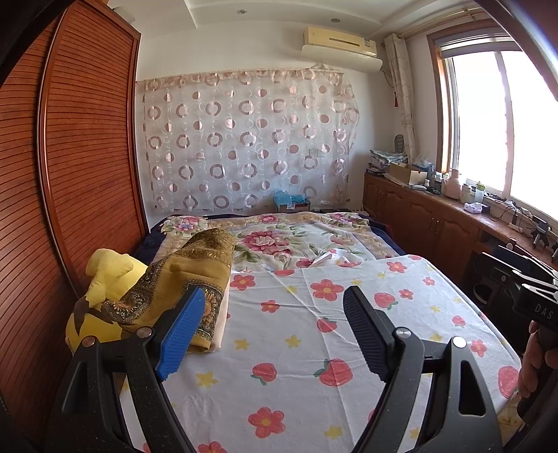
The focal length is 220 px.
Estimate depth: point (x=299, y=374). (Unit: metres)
0.244 m

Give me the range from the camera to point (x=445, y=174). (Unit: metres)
1.361 m

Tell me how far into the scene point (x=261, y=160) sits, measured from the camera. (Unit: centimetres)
198.0 cm

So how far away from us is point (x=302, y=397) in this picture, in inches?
8.3 in

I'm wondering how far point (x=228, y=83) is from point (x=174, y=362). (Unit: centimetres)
217.8 cm

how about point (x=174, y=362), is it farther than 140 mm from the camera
No

